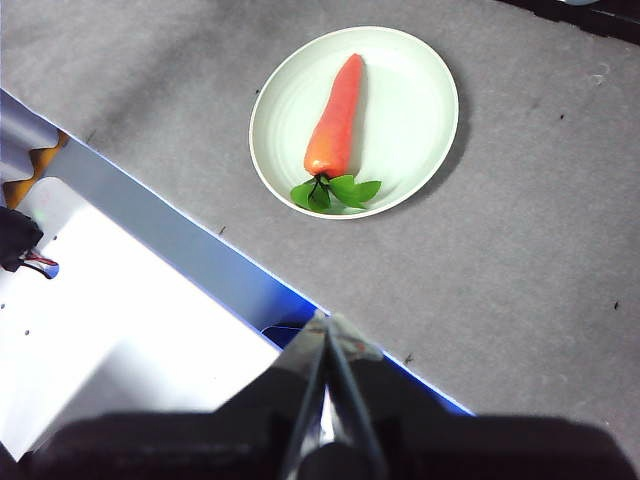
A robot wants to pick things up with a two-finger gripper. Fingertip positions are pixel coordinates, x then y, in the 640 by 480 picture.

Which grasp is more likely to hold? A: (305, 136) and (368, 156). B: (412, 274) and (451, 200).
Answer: A

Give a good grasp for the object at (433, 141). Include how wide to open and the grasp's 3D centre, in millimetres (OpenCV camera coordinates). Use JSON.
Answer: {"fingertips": [[301, 148], [369, 118]], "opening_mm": 72, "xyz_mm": [7, -102, 438]}

